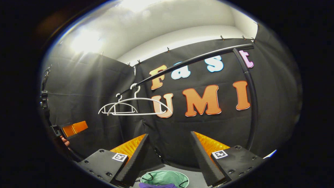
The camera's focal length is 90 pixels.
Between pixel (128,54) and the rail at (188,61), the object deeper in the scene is pixel (128,54).
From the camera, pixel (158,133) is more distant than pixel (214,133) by 356 mm.
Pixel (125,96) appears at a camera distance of 1123 mm.
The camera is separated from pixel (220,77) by 812 mm.
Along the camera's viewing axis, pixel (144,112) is 1242 mm out.
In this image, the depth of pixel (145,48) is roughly 2283 mm.
